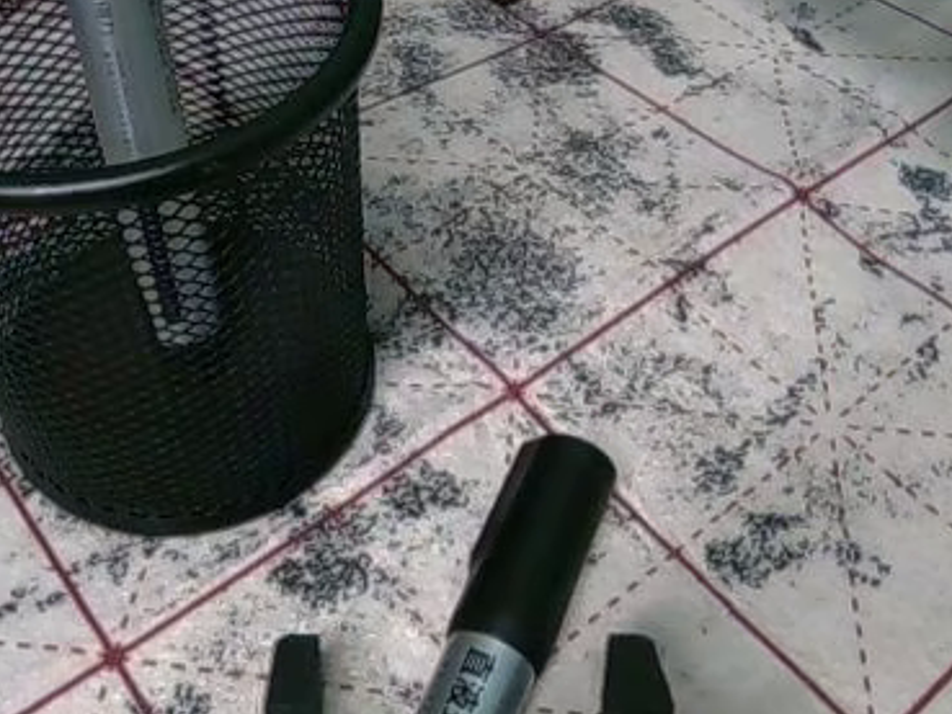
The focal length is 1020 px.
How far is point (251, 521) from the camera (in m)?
0.213
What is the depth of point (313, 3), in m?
0.187
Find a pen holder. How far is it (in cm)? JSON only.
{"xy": [156, 313], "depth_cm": 16.1}
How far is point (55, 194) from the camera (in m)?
0.134
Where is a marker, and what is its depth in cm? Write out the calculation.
Position in the image: (535, 545)
Edges: (442, 656), (531, 691)
Size in the image = sqrt((531 - 442)^2 + (691 - 656)^2) = 96 px
True size: about 1.7 cm
Distance = focal length * true size / size in the image = 1020 * 1.7 / 96 = 18.1 cm
